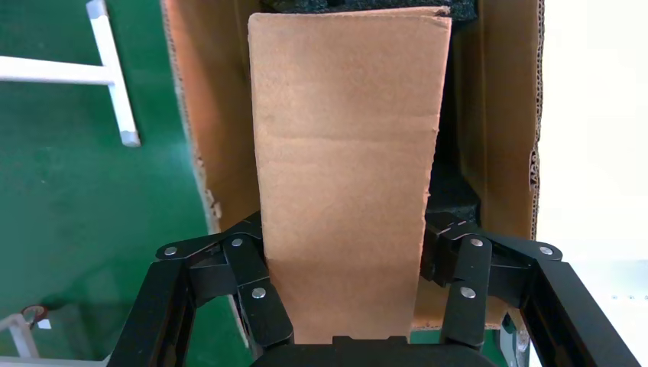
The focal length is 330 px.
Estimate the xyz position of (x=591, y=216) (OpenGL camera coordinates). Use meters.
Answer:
(0.376, -0.041, -0.465)

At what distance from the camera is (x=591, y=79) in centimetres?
40.8

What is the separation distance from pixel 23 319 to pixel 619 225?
252.2cm

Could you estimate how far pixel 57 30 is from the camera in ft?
3.40

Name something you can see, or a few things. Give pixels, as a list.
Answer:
- small cardboard box (347, 137)
- large box (501, 115)

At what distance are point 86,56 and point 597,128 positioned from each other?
52.30 inches

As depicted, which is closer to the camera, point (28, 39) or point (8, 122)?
point (28, 39)

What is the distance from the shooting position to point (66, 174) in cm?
157.1

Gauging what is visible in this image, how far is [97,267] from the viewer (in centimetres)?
175.1

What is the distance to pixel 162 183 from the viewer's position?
1485mm

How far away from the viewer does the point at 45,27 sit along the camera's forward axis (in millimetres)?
1039

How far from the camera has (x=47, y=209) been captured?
1.67 metres

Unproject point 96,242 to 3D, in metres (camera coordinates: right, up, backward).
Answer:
(-1.171, -0.283, -1.691)

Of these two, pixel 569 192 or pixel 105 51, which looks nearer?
pixel 569 192

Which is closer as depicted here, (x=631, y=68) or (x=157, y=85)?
(x=631, y=68)

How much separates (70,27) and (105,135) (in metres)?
0.54

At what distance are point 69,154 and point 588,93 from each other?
1.88m

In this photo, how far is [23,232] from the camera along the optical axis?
68.40 inches
